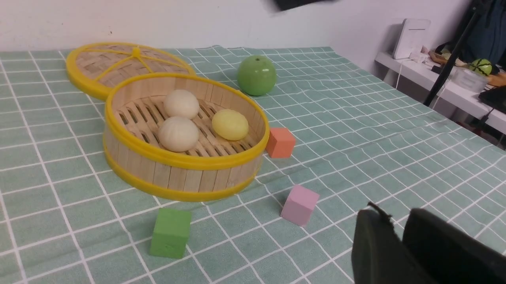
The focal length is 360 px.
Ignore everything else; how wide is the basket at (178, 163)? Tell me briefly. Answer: I'd say 19.8 cm.
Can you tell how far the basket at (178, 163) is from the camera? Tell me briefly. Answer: 40.2 cm from the camera.
